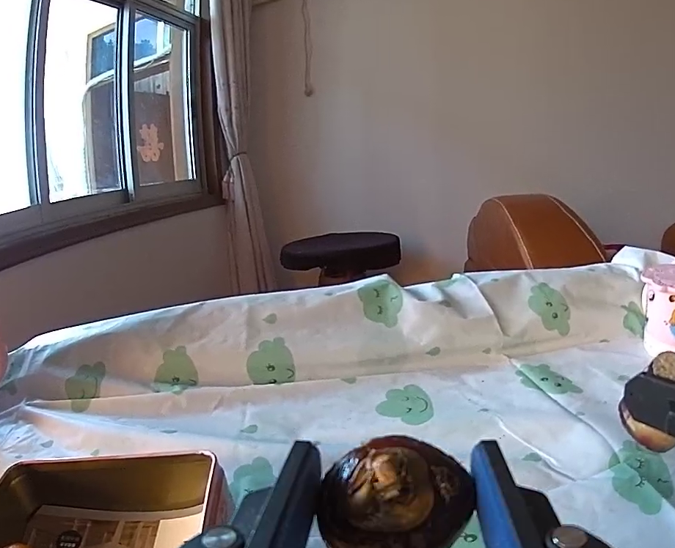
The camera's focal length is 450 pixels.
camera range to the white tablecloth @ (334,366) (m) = 0.39
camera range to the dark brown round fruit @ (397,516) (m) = 0.09
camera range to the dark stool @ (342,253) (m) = 2.06
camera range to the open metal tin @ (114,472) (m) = 0.22
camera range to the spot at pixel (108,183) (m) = 1.67
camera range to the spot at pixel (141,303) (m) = 1.67
